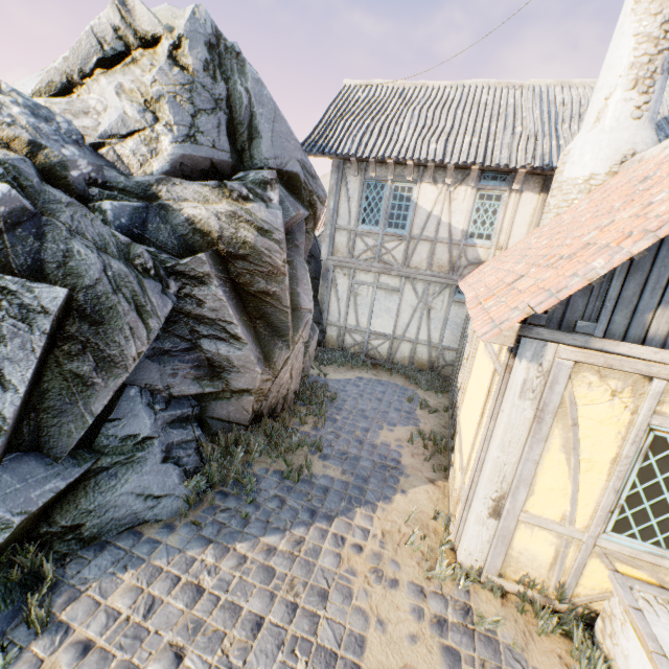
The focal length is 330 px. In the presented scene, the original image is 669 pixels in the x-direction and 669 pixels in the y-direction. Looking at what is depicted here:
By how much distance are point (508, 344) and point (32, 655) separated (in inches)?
193

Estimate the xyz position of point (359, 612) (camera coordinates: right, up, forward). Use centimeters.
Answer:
(26, -290, 349)

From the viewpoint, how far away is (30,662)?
9.11 feet

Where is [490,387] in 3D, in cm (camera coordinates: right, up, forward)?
(197, -67, 422)

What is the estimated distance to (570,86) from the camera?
9.80 metres

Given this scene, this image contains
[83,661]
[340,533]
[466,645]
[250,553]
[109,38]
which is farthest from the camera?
[109,38]

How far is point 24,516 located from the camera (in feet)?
10.7

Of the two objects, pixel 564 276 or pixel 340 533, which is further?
pixel 340 533

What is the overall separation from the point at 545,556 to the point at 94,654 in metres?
4.50

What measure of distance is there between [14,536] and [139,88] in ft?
20.2

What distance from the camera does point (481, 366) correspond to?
530 cm

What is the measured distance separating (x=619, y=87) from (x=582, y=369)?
7046 mm

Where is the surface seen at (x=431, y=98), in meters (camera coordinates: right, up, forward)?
(3.00, 7.32, 10.38)

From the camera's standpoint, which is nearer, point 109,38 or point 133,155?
point 133,155

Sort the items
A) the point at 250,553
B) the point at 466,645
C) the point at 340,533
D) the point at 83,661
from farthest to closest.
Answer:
the point at 340,533, the point at 250,553, the point at 466,645, the point at 83,661

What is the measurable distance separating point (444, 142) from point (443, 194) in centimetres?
128

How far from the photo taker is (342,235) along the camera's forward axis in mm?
10039

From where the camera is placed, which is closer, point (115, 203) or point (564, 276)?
point (564, 276)

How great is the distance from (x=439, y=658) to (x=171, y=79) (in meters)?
8.21

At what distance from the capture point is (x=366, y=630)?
131 inches

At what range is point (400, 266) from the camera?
9.70 meters

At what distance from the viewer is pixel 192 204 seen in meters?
5.30

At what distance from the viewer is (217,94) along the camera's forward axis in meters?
5.73
